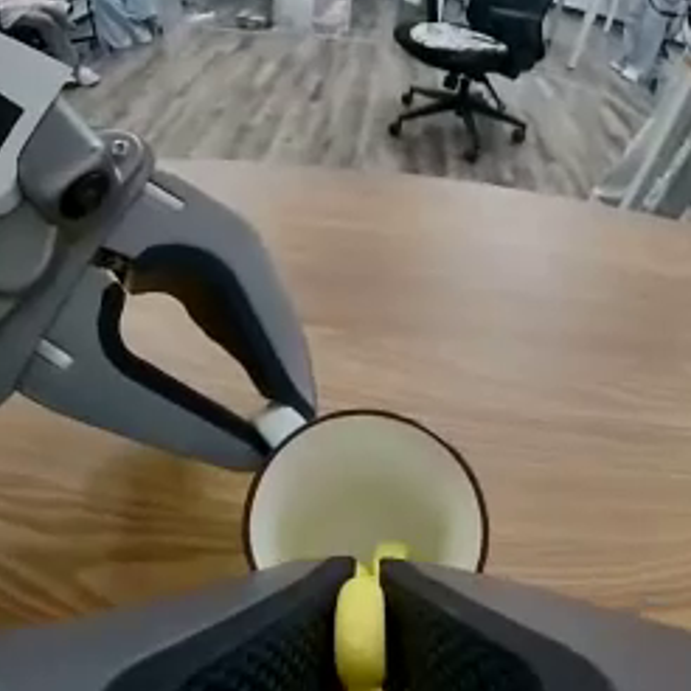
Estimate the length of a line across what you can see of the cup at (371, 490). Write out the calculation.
True size ≈ 7.6 cm
Endpoints: (251, 489), (481, 492)
Size in the image = √((481 - 251)² + (492 - 489)²) = 230 px
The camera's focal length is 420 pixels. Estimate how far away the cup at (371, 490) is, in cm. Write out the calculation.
Distance from the camera = focal length × true size / size in the image = 420 × 7.6 / 230 = 13.9 cm
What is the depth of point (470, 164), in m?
1.852
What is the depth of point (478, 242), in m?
0.349
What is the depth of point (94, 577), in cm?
19.0
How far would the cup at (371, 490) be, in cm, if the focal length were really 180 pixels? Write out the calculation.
Distance from the camera = focal length × true size / size in the image = 180 × 7.6 / 230 = 5.9 cm
